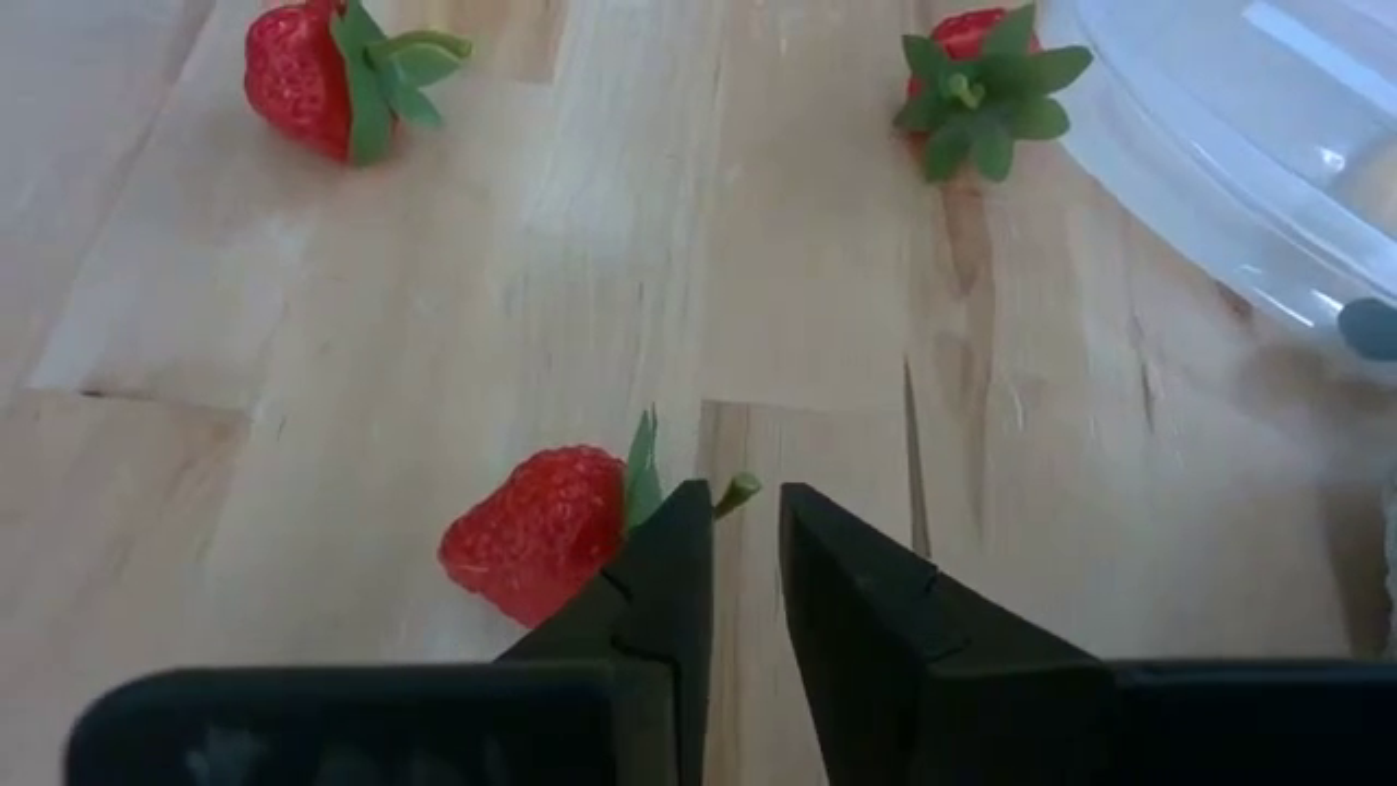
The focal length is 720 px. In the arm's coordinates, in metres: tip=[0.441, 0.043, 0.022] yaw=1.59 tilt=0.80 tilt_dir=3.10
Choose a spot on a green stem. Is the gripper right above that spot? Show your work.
Green stem: at (738, 492)
Spot straight below the gripper: (744, 552)
Gap right in the image ≈ -0.001 m
Gap up in the image ≈ 0.011 m
Image right, in the arm's axes = (cos(yaw), sin(yaw)) = (cos(1.59), sin(1.59)) = (-0.019, 1.000)
Image up, in the arm's axes = (-sin(yaw), cos(yaw)) = (-1.000, -0.019)
Move = gap right * image right + gap up * image up = -0.001 * (-0.019, 1.000) + 0.011 * (-1.000, -0.019) = (-0.011, -0.001) m
New position = tip + move = (0.441, 0.043) + (-0.011, -0.001) = (0.430, 0.042) m
Distance to move = sqrt((-0.011)^2 + (-0.001)^2) = 0.011 m
Lined up (within 0.02 m)? 0.011 < 0.02, so yes
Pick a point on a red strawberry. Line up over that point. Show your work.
Red strawberry: at (524, 536)
Spot straight below the gripper: (744, 552)
Gap right in the image ≈ -0.038 m
Gap up in the image ≈ -0.002 m
Image right, in the arm's axes = (cos(yaw), sin(yaw)) = (cos(1.59), sin(1.59)) = (-0.019, 1.000)
Image up, in the arm's axes = (-sin(yaw), cos(yaw)) = (-1.000, -0.019)
Move = gap right * image right + gap up * image up = -0.038 * (-0.019, 1.000) + (-0.002) * (-1.000, -0.019) = (0.003, -0.038) m
New position = tip + move = (0.441, 0.043) + (0.003, -0.038) = (0.444, 0.005) m
Distance to move = sqrt(0.003^2 + (-0.038)^2) = 0.038 m
Lined up before moving (within 0.02 m)? 0.038 >= 0.02, so no
